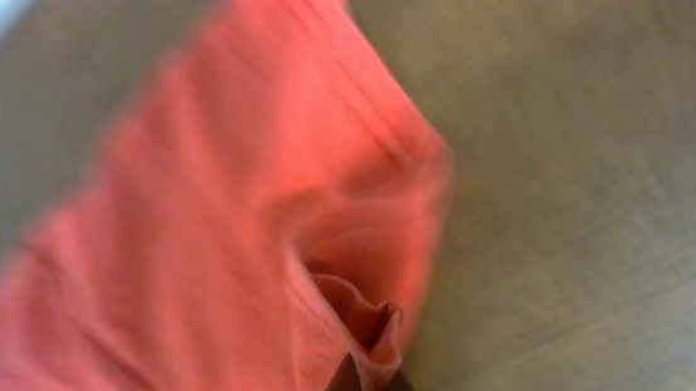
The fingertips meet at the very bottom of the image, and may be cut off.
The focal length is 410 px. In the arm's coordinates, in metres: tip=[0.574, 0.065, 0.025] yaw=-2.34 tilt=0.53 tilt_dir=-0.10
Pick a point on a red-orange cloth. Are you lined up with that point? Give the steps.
Red-orange cloth: at (242, 233)
Where the gripper would land: (394, 346)
Offset right in the picture ≈ -0.043 m
Offset up in the picture ≈ 0.032 m
Picture right, in the arm's axes = (cos(yaw), sin(yaw)) = (cos(-2.34), sin(-2.34)) = (-0.696, -0.718)
Picture up, in the arm's axes = (-sin(yaw), cos(yaw)) = (0.718, -0.696)
Move = offset right · picture right + offset up · picture up = -0.043 · (-0.696, -0.718) + 0.032 · (0.718, -0.696) = (0.053, 0.009) m
Goal = tip + move = (0.574, 0.065) + (0.053, 0.009) = (0.627, 0.074) m
Length of the move = √(0.053² + 0.009²) = 0.054 m
Lined up (within 0.02 m)? 0.054 ≥ 0.02, so no
